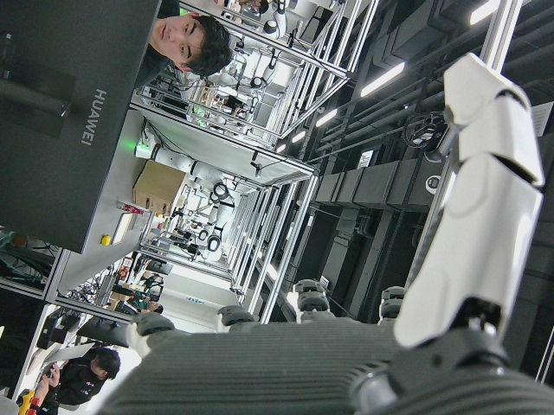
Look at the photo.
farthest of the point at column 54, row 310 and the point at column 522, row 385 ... The point at column 54, row 310
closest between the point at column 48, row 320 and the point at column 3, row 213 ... The point at column 3, row 213
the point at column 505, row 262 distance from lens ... 0.084 metres
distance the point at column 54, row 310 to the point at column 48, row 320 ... 0.075 metres
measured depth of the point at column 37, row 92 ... 0.678 metres
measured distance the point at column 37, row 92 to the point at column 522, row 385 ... 0.791 metres
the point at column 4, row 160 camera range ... 0.762 metres
